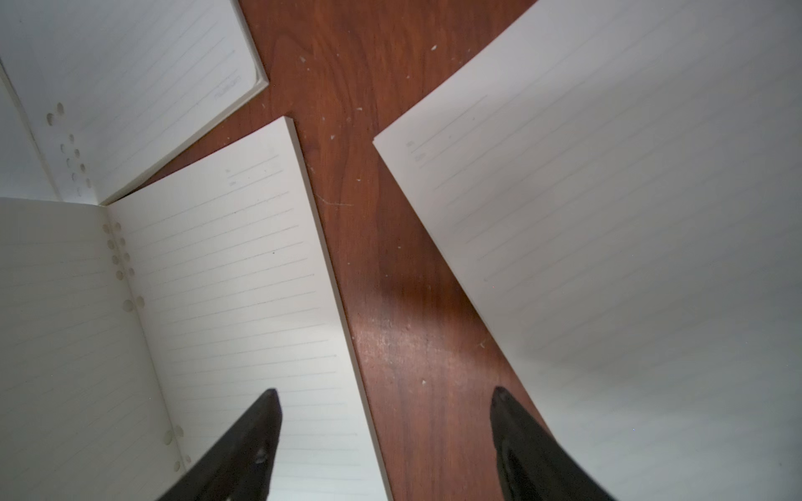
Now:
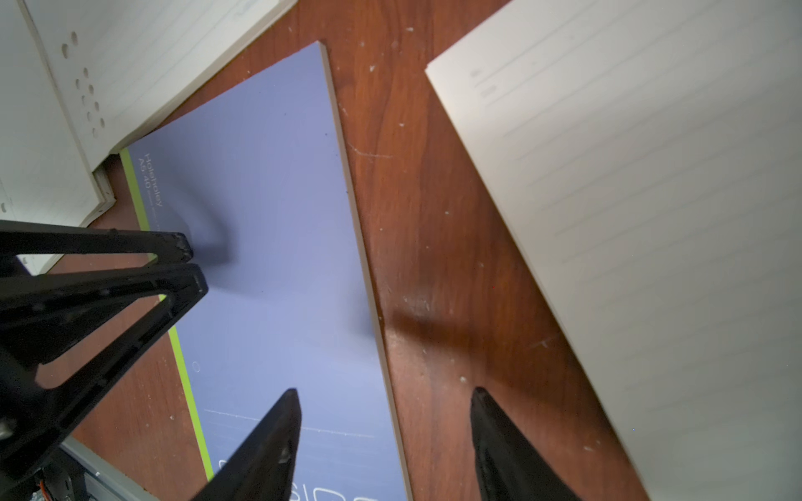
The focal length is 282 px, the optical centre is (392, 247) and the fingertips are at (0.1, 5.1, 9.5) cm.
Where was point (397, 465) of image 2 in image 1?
[375, 466]
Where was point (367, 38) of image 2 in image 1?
[327, 114]
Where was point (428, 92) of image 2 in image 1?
[377, 156]
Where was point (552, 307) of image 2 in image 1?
[479, 314]
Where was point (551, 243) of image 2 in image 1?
[475, 267]
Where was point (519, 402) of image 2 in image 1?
[468, 395]
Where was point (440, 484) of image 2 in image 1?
[414, 479]
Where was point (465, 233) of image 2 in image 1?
[415, 262]
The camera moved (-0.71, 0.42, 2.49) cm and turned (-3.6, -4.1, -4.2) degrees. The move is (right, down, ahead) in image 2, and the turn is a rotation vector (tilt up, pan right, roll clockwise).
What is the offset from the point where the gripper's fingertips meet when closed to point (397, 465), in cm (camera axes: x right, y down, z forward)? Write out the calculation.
In image 1: (375, 466)
Lens distortion: small
With the camera's turn undone = (375, 466) rotated by (3.6, 4.1, 4.2) degrees = (381, 437)
Parallax in y = 437 - 465 = -28 px
Pixels from centre = 437 - 247 = 190 px
Depth = (focal length * move down - pixels from centre * move ahead) / parallax = (282 * 0.42 - 190 * 2.49) / (-28) = (118.44 - 473.1) / (-28) = -354.66 / (-28) = 12.7 cm
Right of the camera ~ 0.3 cm
Down from the camera ~ 9.2 cm
From the fingertips = (right, down, depth) - fingertips = (0.3, 9.2, 12.7) - (0.1, 5.1, 9.5) = (0.2, 4.1, 3.2) cm
Would closing now pinch that exact spot? no
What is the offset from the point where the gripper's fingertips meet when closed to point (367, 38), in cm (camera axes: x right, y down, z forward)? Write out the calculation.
In image 1: (327, 114)
Lens distortion: small
With the camera's turn undone = (327, 114) rotated by (3.6, 4.1, 4.2) degrees = (357, 90)
Parallax in y = 90 - 38 = 52 px
Pixels from centre = 90 - 247 = -157 px
Depth = (focal length * move down - pixels from centre * move ahead) / parallax = (282 * 0.42 - (-157) * 2.49) / 52 = (118.44 - (-390.93)) / 52 = 509.37 / 52 = 9.8 cm
Right of the camera ~ -0.8 cm
Down from the camera ~ -6.8 cm
From the fingertips = (right, down, depth) - fingertips = (-0.8, -6.8, 9.8) - (0.1, 5.1, 9.5) = (-0.9, -11.9, 0.3) cm
Would closing now pinch that exact spot? no
